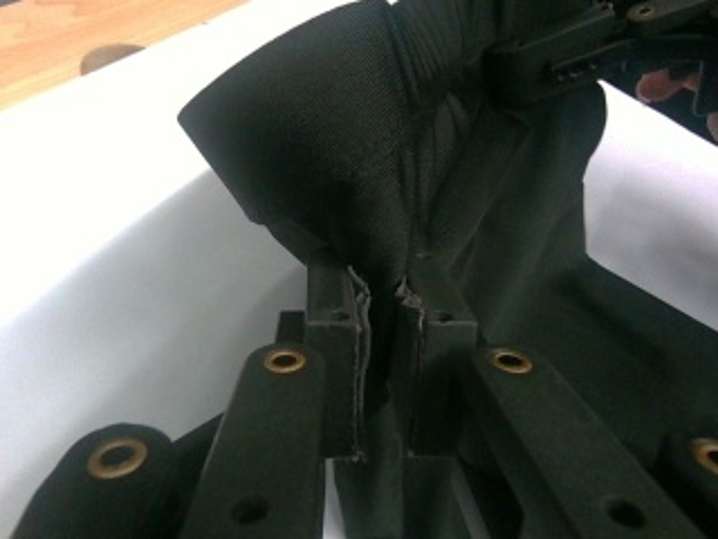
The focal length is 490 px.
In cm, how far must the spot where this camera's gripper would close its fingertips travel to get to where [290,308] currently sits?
8.3

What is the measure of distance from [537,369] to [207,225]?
161mm

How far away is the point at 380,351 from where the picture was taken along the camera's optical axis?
9.9cm

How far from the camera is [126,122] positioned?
227 millimetres

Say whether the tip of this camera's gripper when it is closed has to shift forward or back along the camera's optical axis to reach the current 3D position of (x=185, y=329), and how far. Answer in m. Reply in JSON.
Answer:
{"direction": "forward", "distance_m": 0.061}

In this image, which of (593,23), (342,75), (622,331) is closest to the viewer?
(342,75)

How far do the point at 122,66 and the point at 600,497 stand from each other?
28.1cm

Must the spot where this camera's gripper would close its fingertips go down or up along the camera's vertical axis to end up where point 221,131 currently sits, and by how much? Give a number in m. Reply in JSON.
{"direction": "up", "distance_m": 0.034}

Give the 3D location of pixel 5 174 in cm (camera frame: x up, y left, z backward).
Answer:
(4.0, 14.8, -19.2)

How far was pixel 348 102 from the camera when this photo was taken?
3.70 inches

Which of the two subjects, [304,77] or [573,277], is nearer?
[304,77]

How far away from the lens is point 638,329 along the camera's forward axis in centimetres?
24.3

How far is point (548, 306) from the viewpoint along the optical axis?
0.792ft

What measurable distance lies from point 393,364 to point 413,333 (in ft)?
0.049

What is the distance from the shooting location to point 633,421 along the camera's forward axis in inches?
8.63

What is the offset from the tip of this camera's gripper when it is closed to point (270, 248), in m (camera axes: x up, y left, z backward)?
(0.017, 0.039, -0.090)

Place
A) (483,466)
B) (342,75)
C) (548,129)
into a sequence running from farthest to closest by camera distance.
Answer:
1. (548,129)
2. (342,75)
3. (483,466)

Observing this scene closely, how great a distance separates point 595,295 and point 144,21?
318 millimetres

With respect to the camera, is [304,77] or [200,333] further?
[200,333]

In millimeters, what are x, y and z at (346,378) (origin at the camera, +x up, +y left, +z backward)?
(-18, 2, -82)

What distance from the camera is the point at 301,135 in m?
0.092

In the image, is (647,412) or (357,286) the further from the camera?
(647,412)

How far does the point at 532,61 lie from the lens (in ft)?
0.552

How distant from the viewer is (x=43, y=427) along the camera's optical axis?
0.146 metres

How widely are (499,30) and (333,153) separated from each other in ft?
0.371

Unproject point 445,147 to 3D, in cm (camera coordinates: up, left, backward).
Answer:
(3.8, -2.7, -15.4)

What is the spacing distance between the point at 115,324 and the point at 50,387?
2.9 cm
